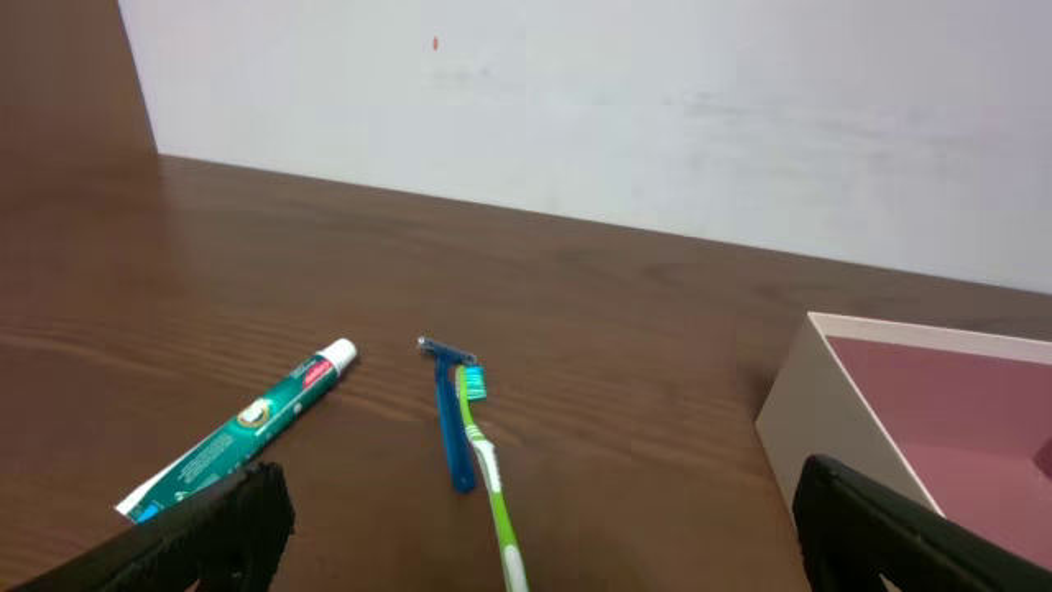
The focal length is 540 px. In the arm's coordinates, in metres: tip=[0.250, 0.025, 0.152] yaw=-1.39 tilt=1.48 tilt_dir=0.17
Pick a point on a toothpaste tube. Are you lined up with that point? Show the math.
Toothpaste tube: at (217, 457)
Where the gripper would land if lowered vertically: below the image
Offset right in the image ≈ -0.142 m
Offset up in the image ≈ 0.128 m
Image right, in the arm's axes = (cos(yaw), sin(yaw)) = (cos(-1.39), sin(-1.39)) = (0.180, -0.984)
Image up, in the arm's axes = (-sin(yaw), cos(yaw)) = (0.984, 0.180)
Move = offset right * image right + offset up * image up = -0.142 * (0.180, -0.984) + 0.128 * (0.984, 0.180) = (0.100, 0.163) m
New position = tip + move = (0.250, 0.025) + (0.100, 0.163) = (0.350, 0.188) m
Length of the move = sqrt(0.100^2 + 0.163^2) = 0.191 m
Lined up (within 0.02 m)? 0.191 >= 0.02, so no
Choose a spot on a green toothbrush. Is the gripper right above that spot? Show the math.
Green toothbrush: at (469, 372)
Where the gripper would land if lowered vertically: below the image
Offset right in the image ≈ -0.021 m
Offset up in the image ≈ 0.215 m
Image right, in the arm's axes = (cos(yaw), sin(yaw)) = (cos(-1.39), sin(-1.39)) = (0.180, -0.984)
Image up, in the arm's axes = (-sin(yaw), cos(yaw)) = (0.984, 0.180)
Move = offset right * image right + offset up * image up = -0.021 * (0.180, -0.984) + 0.215 * (0.984, 0.180) = (0.208, 0.059) m
New position = tip + move = (0.250, 0.025) + (0.208, 0.059) = (0.458, 0.084) m
Length of the move = sqrt(0.208^2 + 0.059^2) = 0.216 m
Lined up (within 0.02 m)? 0.216 >= 0.02, so no
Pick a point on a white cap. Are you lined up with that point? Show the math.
White cap: at (341, 352)
Where the gripper would land if lowered vertically: below the image
Offset right in the image ≈ -0.103 m
Offset up in the image ≈ 0.213 m
Image right, in the arm's axes = (cos(yaw), sin(yaw)) = (cos(-1.39), sin(-1.39)) = (0.180, -0.984)
Image up, in the arm's axes = (-sin(yaw), cos(yaw)) = (0.984, 0.180)
Move = offset right * image right + offset up * image up = -0.103 * (0.180, -0.984) + 0.213 * (0.984, 0.180) = (0.191, 0.140) m
New position = tip + move = (0.250, 0.025) + (0.191, 0.140) = (0.441, 0.165) m
Length of the move = sqrt(0.191^2 + 0.140^2) = 0.237 m
Lined up (within 0.02 m)? 0.237 >= 0.02, so no
